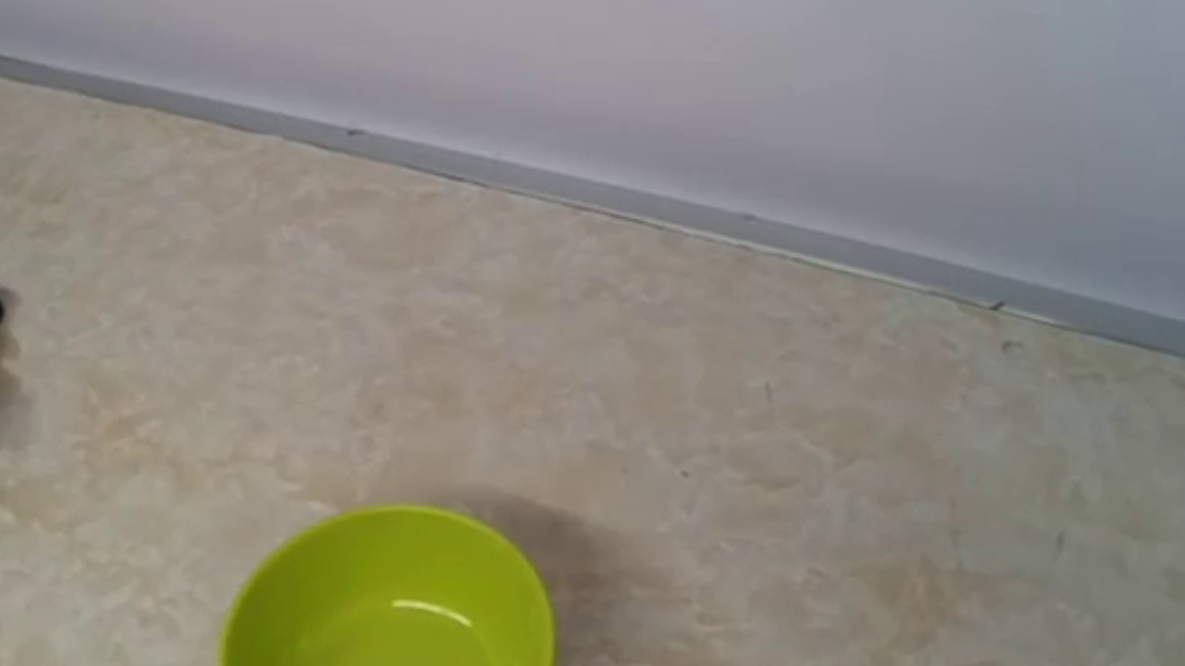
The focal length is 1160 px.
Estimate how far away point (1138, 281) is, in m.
0.52
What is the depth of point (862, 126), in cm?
54.0
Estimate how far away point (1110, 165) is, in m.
0.49
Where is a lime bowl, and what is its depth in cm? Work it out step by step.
Pixel: (390, 642)
Edges: (222, 655), (552, 655)
Span in the image = 552 - 222 = 330 px
Actual span ≈ 11.1 cm
Distance = focal length * actual span / span in the image = 1160 * 11.1 / 330 = 39.0 cm
